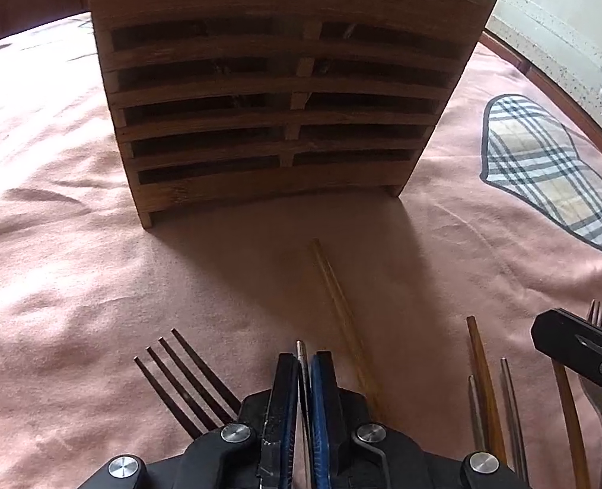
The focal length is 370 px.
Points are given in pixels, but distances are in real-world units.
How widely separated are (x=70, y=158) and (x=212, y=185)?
0.10 meters

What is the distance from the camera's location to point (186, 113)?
0.12 meters

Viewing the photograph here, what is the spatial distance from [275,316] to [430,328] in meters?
0.07

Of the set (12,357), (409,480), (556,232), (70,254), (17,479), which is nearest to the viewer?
(409,480)

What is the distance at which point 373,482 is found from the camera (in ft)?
0.21

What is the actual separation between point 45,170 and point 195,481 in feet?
0.61

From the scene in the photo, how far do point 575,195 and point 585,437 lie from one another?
20.2cm

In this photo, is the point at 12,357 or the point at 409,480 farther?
the point at 12,357

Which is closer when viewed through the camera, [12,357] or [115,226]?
[12,357]

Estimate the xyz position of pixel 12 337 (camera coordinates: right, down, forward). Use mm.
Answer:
(-119, 36, 113)

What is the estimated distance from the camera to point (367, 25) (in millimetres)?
112

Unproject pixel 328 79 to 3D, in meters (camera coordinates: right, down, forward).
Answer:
(0.010, -0.063, 0.128)

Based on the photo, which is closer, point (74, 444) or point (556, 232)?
point (74, 444)

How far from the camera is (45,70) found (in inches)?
9.28

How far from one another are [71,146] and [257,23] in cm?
14.5

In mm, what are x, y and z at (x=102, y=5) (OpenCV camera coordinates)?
(-58, -72, 79)

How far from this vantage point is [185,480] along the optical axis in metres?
0.06

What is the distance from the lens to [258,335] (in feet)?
0.45

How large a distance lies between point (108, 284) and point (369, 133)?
13.2 centimetres

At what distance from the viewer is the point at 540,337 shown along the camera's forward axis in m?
0.13

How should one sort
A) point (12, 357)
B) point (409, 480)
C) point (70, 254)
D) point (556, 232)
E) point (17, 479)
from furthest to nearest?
point (556, 232)
point (70, 254)
point (12, 357)
point (17, 479)
point (409, 480)

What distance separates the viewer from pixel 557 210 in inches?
8.97

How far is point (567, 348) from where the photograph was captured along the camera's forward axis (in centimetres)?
11.4
